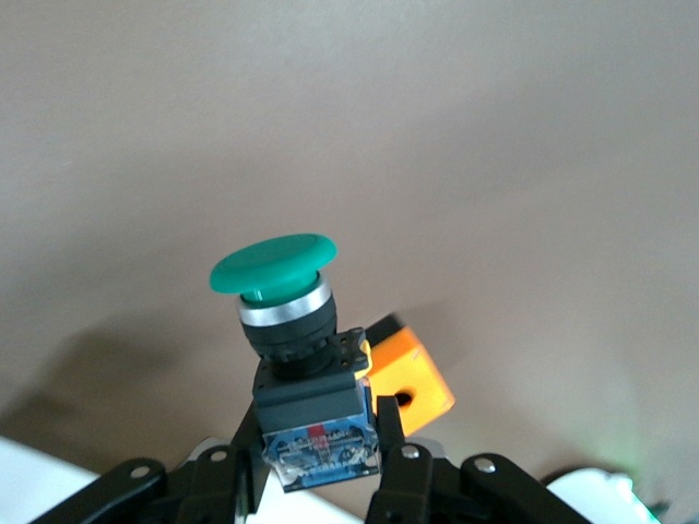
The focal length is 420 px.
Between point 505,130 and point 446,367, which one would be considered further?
point 446,367

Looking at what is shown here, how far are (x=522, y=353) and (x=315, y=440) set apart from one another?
39.7cm

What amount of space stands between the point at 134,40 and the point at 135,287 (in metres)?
0.182

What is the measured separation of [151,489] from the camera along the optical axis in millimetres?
104

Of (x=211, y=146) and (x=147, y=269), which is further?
(x=147, y=269)

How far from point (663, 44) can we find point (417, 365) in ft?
1.178

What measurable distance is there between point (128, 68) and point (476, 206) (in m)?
0.298

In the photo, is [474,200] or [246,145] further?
[474,200]

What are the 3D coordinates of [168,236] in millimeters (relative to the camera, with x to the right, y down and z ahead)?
(-145, -22, 333)

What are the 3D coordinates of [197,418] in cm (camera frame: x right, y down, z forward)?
(-14.7, 14.8, 40.1)

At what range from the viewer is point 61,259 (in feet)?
1.051

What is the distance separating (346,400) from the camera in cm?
12.9

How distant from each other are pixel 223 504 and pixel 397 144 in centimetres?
30.7

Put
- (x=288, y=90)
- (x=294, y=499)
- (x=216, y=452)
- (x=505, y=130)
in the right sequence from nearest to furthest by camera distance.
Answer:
1. (x=216, y=452)
2. (x=288, y=90)
3. (x=505, y=130)
4. (x=294, y=499)

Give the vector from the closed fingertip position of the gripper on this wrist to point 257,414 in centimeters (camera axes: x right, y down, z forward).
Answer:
(-1.9, -1.3, -3.2)

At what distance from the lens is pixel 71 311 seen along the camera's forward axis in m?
0.336

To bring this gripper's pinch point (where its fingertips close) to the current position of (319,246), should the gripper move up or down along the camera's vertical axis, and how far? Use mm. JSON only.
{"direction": "up", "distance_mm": 65}

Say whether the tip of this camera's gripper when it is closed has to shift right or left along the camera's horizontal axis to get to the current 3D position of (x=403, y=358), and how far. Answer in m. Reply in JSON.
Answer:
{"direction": "right", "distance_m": 0.054}

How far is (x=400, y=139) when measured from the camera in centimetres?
34.9

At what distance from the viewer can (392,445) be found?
0.399 feet

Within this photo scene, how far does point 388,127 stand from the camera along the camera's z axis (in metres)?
0.343

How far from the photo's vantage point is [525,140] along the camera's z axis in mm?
376

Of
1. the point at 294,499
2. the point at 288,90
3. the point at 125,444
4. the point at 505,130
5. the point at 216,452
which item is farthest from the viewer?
the point at 294,499

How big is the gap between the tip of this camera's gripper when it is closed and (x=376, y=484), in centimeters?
38.8

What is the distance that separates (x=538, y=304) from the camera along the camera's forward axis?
1.478 feet

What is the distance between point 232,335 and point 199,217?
111 millimetres

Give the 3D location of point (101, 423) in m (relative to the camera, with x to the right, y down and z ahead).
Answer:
(-0.227, 0.144, 0.378)
